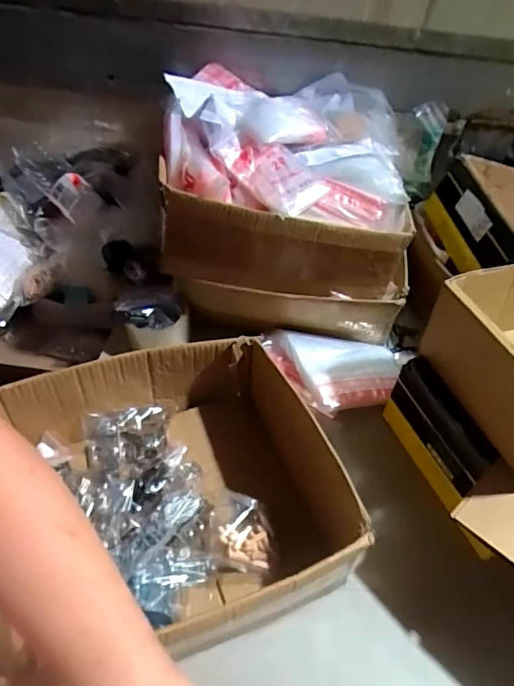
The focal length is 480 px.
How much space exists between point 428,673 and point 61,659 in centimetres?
34.0

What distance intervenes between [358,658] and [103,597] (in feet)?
0.905

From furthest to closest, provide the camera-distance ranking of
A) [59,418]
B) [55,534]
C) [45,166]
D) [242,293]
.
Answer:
[45,166] → [242,293] → [59,418] → [55,534]

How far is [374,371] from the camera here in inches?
25.81

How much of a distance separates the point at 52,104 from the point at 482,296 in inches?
29.33

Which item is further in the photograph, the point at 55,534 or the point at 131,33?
the point at 131,33

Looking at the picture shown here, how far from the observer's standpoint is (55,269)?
0.777m

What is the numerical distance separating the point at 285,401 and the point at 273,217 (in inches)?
8.60

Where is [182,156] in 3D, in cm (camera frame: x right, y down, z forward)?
(-9.1, -22.7, 58.1)

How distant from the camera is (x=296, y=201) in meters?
0.568

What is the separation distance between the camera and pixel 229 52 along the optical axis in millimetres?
697

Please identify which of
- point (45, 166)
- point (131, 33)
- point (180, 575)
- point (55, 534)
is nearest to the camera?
point (55, 534)

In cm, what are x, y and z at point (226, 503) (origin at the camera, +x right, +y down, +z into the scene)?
(-3.2, 16.9, 50.0)

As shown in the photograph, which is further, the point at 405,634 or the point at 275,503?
the point at 275,503

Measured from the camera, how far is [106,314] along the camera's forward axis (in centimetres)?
77.5

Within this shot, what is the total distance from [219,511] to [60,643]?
0.220 metres

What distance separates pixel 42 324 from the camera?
31.02 inches

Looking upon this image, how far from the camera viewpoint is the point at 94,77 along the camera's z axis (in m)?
0.764

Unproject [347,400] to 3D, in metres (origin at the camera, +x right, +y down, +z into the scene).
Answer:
(0.117, 0.073, 0.612)

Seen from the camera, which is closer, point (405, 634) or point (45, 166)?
point (405, 634)

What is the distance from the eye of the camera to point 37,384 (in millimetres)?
503

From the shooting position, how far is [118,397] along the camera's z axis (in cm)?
56.8

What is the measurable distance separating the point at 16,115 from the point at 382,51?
2.012 feet
